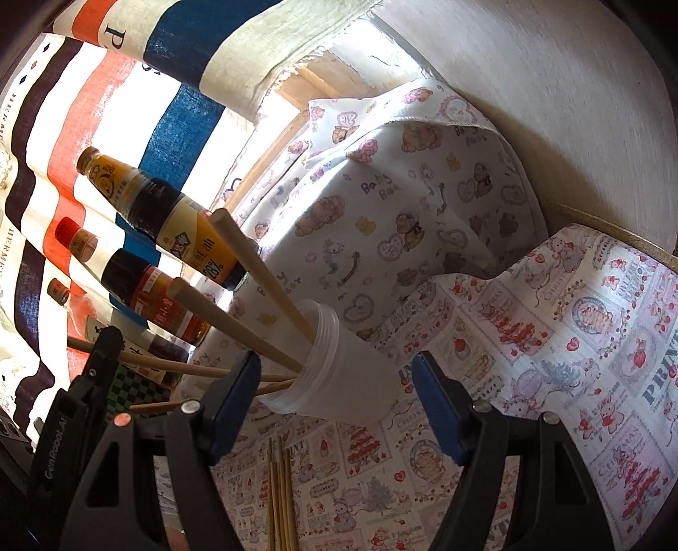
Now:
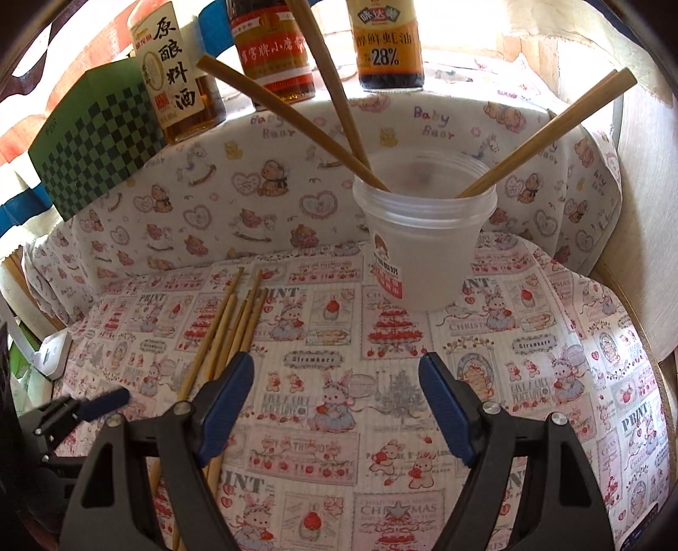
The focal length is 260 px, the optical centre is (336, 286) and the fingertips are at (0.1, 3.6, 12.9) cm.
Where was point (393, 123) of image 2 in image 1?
[258, 310]
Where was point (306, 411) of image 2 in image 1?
[329, 523]
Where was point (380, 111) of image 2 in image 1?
[244, 311]
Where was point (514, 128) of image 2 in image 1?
[336, 214]
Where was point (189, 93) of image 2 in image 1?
[153, 360]
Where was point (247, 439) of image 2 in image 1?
[308, 548]
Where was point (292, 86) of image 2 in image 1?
[194, 327]
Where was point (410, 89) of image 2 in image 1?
[245, 275]
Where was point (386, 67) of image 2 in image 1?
[221, 273]
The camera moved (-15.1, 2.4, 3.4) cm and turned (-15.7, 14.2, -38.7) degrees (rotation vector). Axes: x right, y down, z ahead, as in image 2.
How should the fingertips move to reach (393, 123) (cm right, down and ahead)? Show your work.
Same point in image 1: (258, 310)
Lens distortion: too large to triangulate
Depth ≈ 17.5 cm
Right of the camera ≈ 4.6 cm
Down from the camera ≈ -13.0 cm
From the fingertips = (right, down, depth) − fingertips = (4.6, -13.0, 17.5) − (0.1, 3.6, 12.9) = (4.5, -16.6, 4.6) cm
Would the fingertips close on that exact spot? no
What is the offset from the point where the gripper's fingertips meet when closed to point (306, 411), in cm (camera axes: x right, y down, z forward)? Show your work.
Same point in image 1: (329, 523)
Lens distortion: too large to triangulate
Depth ≈ 15.9 cm
Right of the camera ≈ -2.1 cm
Down from the camera ≈ 8.4 cm
From the fingertips = (right, down, depth) − fingertips = (-2.1, 8.4, 15.9) − (0.1, 3.6, 12.9) = (-2.2, 4.8, 3.0) cm
Would the fingertips close on that exact spot? no
